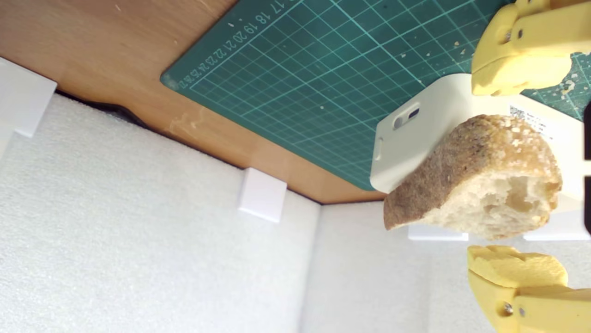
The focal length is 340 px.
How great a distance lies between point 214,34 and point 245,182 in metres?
0.286

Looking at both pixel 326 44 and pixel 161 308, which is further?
pixel 161 308

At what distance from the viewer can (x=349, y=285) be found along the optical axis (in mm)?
517

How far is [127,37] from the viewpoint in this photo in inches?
11.24

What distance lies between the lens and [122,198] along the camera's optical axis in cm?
41.8

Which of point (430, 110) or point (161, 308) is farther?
point (161, 308)

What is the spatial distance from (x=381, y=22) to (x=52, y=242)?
0.380 metres

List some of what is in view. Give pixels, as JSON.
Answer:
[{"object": "bread", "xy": [480, 185]}]

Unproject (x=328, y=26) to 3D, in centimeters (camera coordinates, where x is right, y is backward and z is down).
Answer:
(2.7, -22.4, -9.3)

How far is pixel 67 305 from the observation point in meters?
0.370

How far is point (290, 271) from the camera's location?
558 millimetres

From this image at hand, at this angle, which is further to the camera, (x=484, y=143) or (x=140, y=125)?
(x=140, y=125)

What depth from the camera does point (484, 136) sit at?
0.175 m

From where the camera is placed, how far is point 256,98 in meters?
0.326

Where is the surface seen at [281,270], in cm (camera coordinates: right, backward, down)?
(-0.7, -54.7, 15.4)

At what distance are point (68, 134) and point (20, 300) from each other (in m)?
0.178

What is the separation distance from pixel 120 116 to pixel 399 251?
39.7 cm

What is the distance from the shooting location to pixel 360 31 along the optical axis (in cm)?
22.2
